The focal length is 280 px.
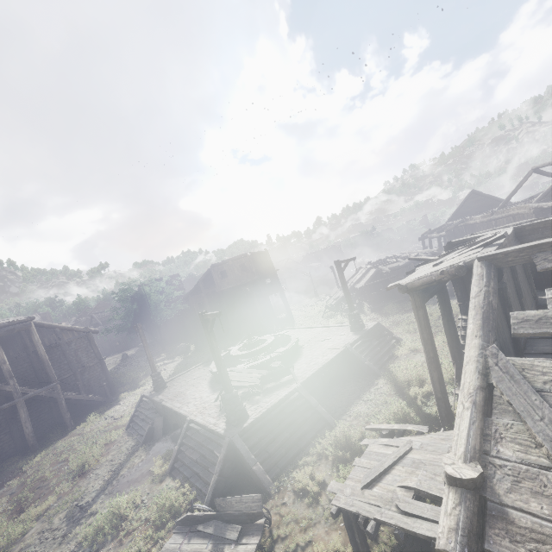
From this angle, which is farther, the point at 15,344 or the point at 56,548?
the point at 15,344

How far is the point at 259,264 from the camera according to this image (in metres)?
34.4

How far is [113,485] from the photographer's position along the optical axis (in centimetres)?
1259

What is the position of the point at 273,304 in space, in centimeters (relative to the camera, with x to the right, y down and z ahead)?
(-39, 507, 4988)

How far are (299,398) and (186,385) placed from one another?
9.20 m

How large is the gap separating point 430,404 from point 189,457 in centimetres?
1027

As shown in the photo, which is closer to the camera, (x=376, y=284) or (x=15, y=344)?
(x=15, y=344)

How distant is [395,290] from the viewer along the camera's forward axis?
27.1 metres

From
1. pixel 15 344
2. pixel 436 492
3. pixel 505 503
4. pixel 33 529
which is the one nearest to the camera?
pixel 505 503

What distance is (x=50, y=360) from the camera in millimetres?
23672

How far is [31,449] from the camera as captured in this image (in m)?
19.3

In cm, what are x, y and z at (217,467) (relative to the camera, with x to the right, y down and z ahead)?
(-210, 693, 997)

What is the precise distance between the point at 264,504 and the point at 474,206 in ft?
140

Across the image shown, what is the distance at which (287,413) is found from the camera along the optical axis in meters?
11.7

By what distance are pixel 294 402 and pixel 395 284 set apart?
22.3 feet

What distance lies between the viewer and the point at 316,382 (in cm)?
1362

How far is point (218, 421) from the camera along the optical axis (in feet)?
39.7

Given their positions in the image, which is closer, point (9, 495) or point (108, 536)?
point (108, 536)

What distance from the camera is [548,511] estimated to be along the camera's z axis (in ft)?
12.1

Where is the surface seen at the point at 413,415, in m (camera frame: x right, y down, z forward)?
(5.39, 5.46, 10.82)

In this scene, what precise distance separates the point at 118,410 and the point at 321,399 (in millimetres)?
17530

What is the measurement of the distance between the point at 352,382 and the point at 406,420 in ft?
14.0

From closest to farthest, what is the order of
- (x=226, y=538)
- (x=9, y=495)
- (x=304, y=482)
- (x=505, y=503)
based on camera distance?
(x=505, y=503), (x=226, y=538), (x=304, y=482), (x=9, y=495)
